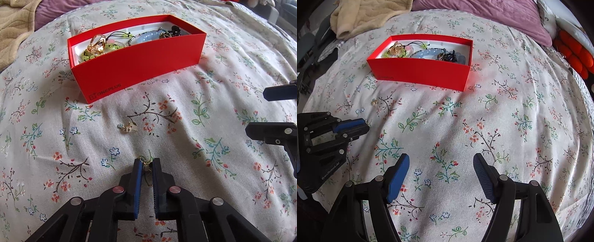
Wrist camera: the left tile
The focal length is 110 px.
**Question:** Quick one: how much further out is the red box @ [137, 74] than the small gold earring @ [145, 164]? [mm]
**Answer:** 38

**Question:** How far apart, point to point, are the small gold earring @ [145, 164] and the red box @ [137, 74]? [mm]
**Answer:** 105

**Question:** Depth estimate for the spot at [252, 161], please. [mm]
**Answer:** 113

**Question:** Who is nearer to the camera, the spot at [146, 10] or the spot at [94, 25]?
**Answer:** spot at [94, 25]

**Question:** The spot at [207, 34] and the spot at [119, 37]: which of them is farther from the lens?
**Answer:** spot at [207, 34]

